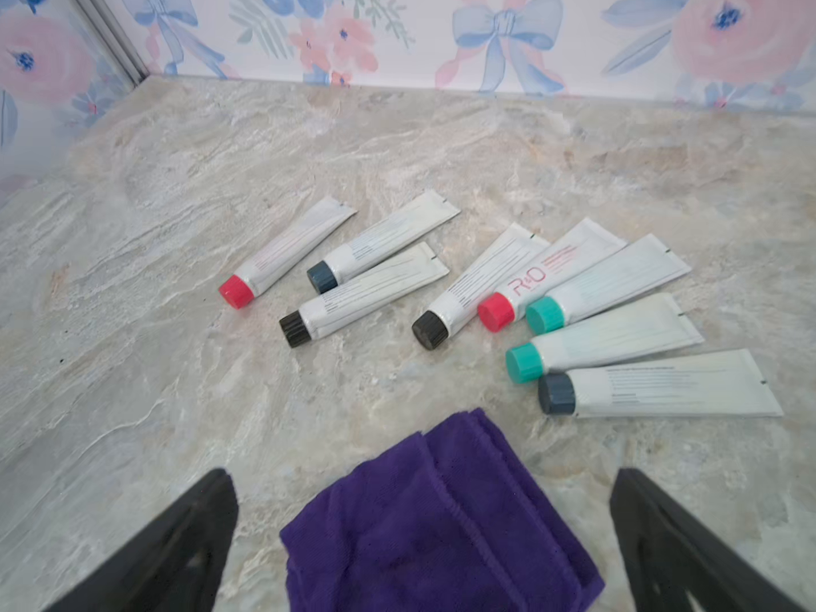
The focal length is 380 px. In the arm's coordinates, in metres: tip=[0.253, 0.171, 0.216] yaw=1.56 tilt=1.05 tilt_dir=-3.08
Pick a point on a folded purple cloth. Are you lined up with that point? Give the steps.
Folded purple cloth: at (439, 519)
Spot straight below the gripper: (467, 521)
Offset right in the image ~ -0.019 m
Offset up in the image ~ 0.001 m
Image right, in the arm's axes = (cos(yaw), sin(yaw)) = (cos(1.56), sin(1.56)) = (0.011, 1.000)
Image up, in the arm's axes = (-sin(yaw), cos(yaw)) = (-1.000, 0.011)
Move = offset right * image right + offset up * image up = -0.019 * (0.011, 1.000) + 0.001 * (-1.000, 0.011) = (-0.001, -0.019) m
Target = tip + move = (0.253, 0.171) + (-0.001, -0.019) = (0.252, 0.152) m
Distance to move = sqrt((-0.001)**2 + (-0.019)**2) = 0.019 m
Lined up (within 0.02 m)? 0.019 < 0.02, so yes
